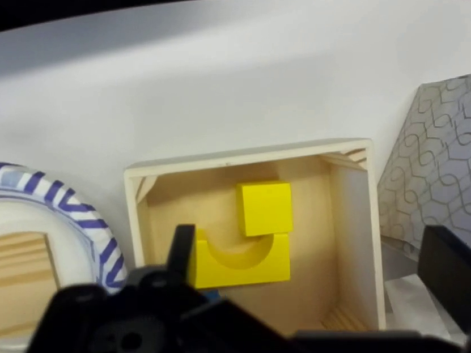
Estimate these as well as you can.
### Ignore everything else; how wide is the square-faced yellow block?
1.2 inches

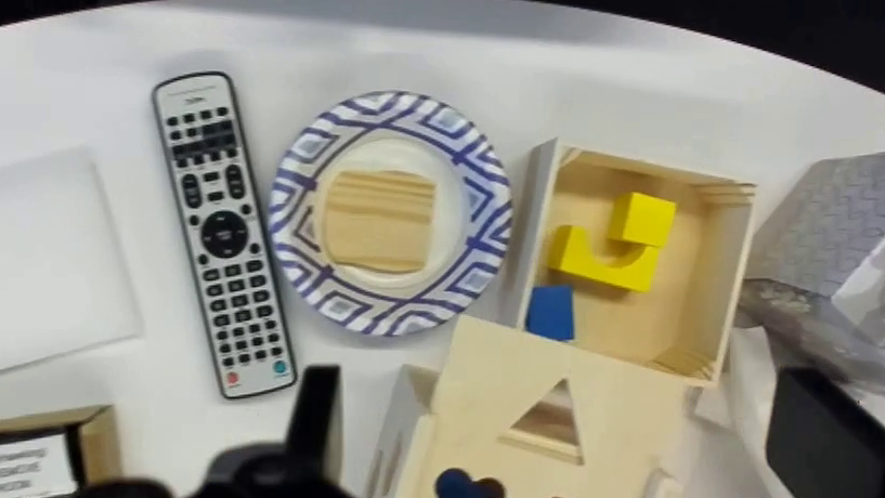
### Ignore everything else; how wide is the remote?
1.9 inches

